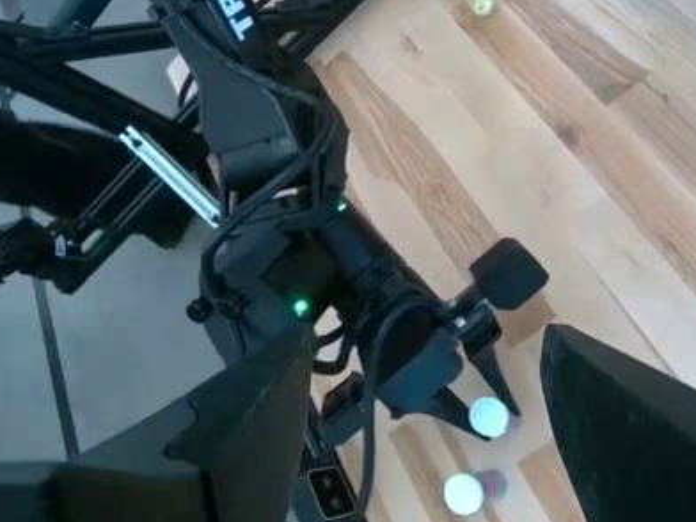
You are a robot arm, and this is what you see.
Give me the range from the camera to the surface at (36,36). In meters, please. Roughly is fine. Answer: Roughly 0.55 m.
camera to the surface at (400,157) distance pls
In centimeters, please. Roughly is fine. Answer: Roughly 56 cm.
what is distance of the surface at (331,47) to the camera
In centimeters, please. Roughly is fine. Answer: Roughly 64 cm.
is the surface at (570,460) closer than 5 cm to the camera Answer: No.
